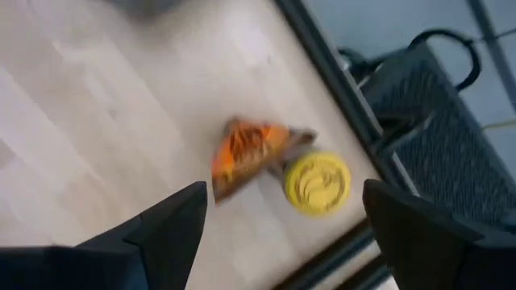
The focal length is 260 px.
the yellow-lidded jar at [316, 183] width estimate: 4.9 cm.
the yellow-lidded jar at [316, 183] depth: 18.8 cm.
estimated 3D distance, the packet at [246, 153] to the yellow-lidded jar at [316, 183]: 5.9 cm.
